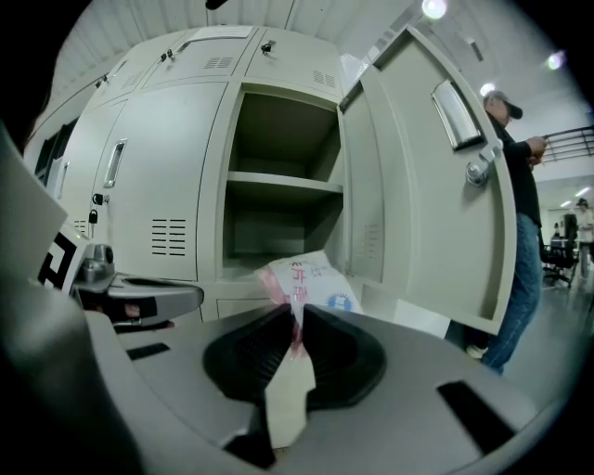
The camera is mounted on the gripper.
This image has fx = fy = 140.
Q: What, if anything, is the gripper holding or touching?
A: A white packet with pink markings
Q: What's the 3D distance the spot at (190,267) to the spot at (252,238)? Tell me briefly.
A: It comes to 427 mm.
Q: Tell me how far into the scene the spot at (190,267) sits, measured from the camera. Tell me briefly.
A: It's roughly 193 mm from the lens.
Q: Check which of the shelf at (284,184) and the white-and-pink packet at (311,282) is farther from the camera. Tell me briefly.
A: The shelf is farther.
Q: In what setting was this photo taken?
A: The photo was taken in a brightly lit indoor room, in front of a bank of pale lockers.
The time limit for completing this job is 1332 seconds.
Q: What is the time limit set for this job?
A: 1332 seconds
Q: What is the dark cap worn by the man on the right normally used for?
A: Covering the head and shading the eyes
